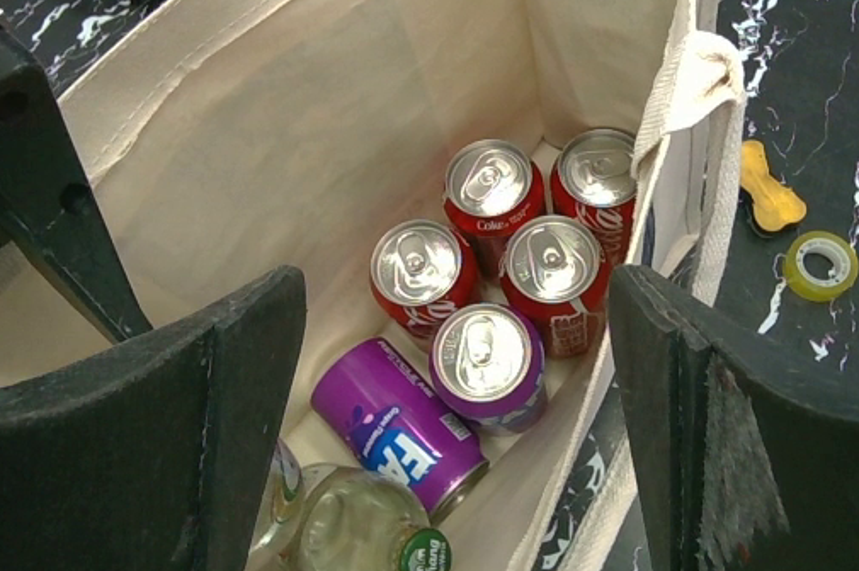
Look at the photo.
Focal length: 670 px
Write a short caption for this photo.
Drinks packed inside a cloth bag
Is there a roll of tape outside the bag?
Yes, there is.
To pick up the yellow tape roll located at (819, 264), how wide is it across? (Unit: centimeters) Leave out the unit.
5.2
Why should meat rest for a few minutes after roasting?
Resting helps the meat hold on to its juices when it is cut.
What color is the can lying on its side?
Purple
